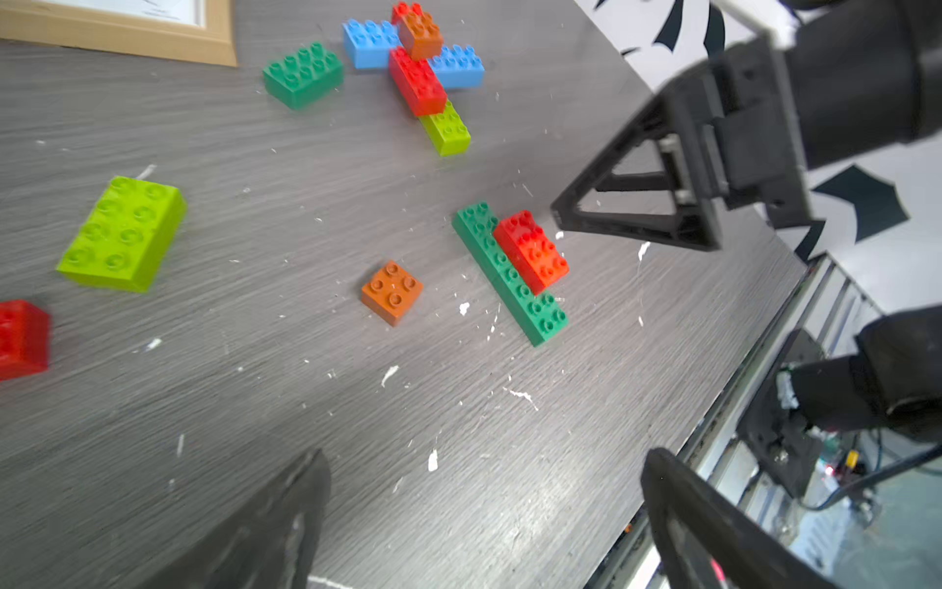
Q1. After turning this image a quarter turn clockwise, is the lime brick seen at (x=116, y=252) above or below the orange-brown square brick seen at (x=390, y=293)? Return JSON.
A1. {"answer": "above"}

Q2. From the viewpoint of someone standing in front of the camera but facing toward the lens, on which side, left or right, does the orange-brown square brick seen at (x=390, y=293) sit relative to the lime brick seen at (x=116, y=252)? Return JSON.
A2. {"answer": "left"}

